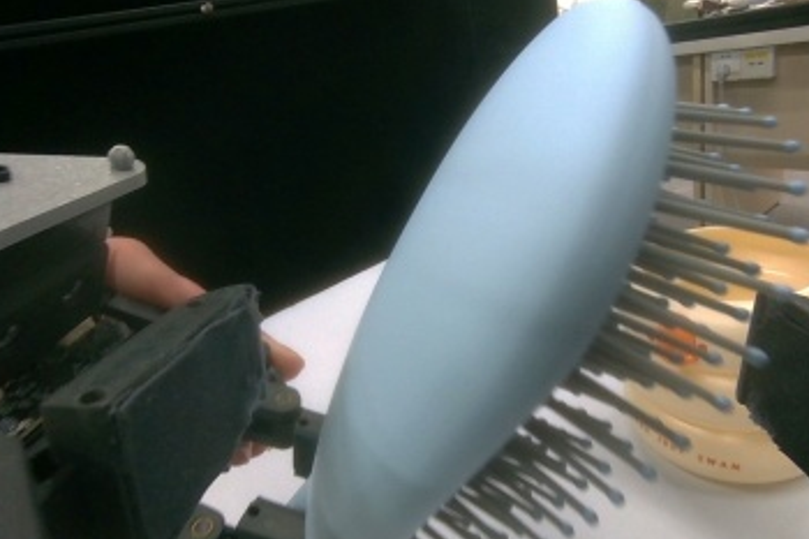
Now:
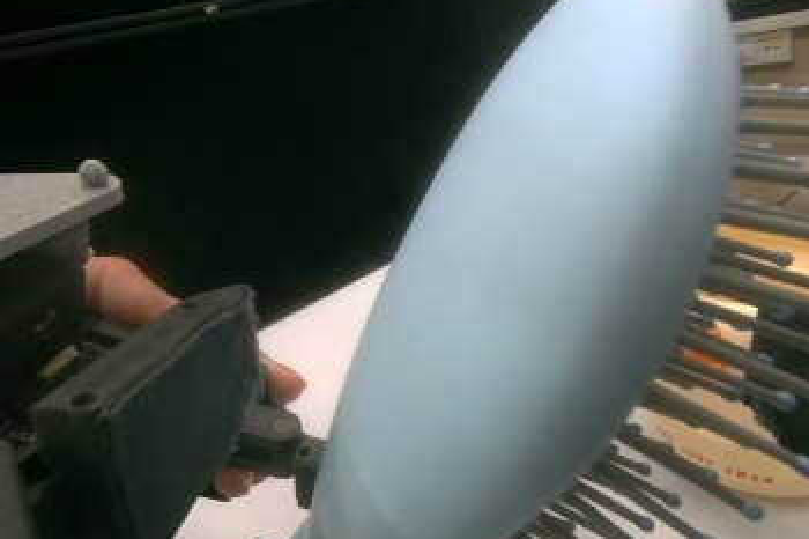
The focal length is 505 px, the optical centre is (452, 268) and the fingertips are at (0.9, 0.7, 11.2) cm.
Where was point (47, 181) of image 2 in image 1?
[80, 163]
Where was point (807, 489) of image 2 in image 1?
[773, 475]
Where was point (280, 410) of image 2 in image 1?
[281, 385]
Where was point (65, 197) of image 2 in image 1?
[96, 178]
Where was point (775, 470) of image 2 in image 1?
[743, 457]
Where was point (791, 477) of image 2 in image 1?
[759, 464]
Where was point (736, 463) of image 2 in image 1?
[706, 451]
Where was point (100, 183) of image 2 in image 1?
[127, 167]
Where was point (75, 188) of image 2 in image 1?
[104, 170]
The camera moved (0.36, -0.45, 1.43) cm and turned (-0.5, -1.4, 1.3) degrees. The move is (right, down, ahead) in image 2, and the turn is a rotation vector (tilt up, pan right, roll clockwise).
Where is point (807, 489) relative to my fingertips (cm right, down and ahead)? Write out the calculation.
Match in image 1: (773, 475)
Lens distortion: small
With the camera's turn undone = (773, 475) rotated by (0.5, 1.4, -1.3) degrees = (794, 466)
Shift in y = 466 - 489 = -23 px
Pixels from centre = 466 - 268 = 198 px
Depth = (focal length · move down - pixels from centre · move ahead) / shift = (505 · (-0.45) - 198 · 1.43) / (-23) = (-227.25 - 283.14) / (-23) = -510.39 / (-23) = 22.2 cm
Right of the camera ≈ 15.8 cm
Down from the camera ≈ 9.8 cm
Offset = (right, down, depth) - fingertips = (15.8, 9.8, 22.2) - (0.9, 0.7, 11.2) = (14.9, 9.1, 11.0) cm
Between the fingers? no
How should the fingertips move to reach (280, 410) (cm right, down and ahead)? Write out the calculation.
Match in image 1: (281, 385)
Lens distortion: small
With the camera's turn undone = (281, 385) rotated by (0.5, 1.4, -1.3) degrees = (298, 383)
Shift in y = 383 - 410 = -27 px
Pixels from centre = 383 - 268 = 115 px
Depth = (focal length · move down - pixels from centre · move ahead) / shift = (505 · (-0.45) - 115 · 1.43) / (-27) = (-227.25 - 164.45) / (-27) = -391.7 / (-27) = 14.5 cm
Right of the camera = (x - centre x) · depth / focal length = (280 - 452) · 14.5 / 505 = -4.9 cm
Down from the camera = (y - centre y) · depth / focal length = (410 - 268) · 14.5 / 505 = 4.1 cm
Offset = (right, down, depth) - fingertips = (-4.9, 4.1, 14.5) - (0.9, 0.7, 11.2) = (-5.8, 3.4, 3.3) cm
Between the fingers? no
